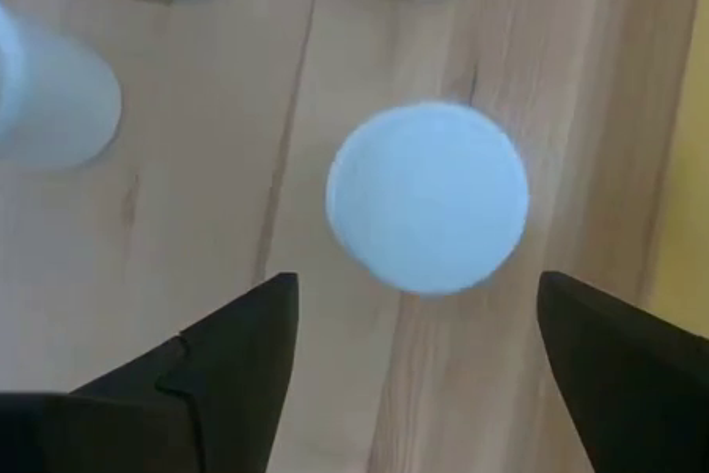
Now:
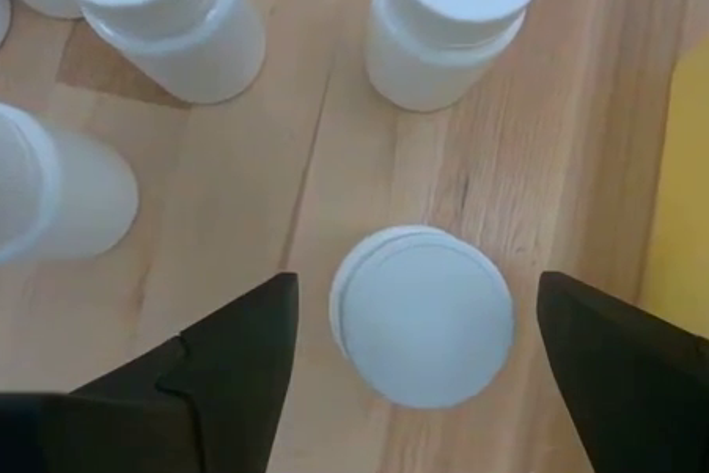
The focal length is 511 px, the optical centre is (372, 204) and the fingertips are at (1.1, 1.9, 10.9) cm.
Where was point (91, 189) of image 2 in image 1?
[67, 85]
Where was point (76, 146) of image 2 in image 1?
[50, 44]
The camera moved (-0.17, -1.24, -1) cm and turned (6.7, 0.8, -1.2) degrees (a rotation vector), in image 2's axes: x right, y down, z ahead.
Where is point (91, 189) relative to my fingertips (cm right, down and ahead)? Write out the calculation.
Match in image 1: (67, 85)
Lens distortion: small
Without the rotation = (67, 85) rotated by (-6.7, -0.8, 1.2) degrees = (66, 140)
Disparity in y = 140 − 189 = -49 px
Pixels from centre = 140 − 204 = -64 px
Depth = (focal length × move down − pixels from centre × move ahead) / disparity = (511 × (-1.24) − (-64) × (-1)) / (-49) = (-633.64 − 64) / (-49) = -697.64 / (-49) = 14.2 cm
Right of the camera = (x − centre x) × depth / focal length = (91 − 372) × 14.2 / 511 = -7.8 cm
Down from the camera = (y − centre y) × depth / focal length = (189 − 204) × 14.2 / 511 = -0.4 cm
From the fingertips = (right, down, depth) − fingertips = (-7.8, -0.4, 14.2) − (1.1, 1.9, 10.9) = (-8.9, -2.3, 3.3) cm
Is that point where the fingertips would close? no
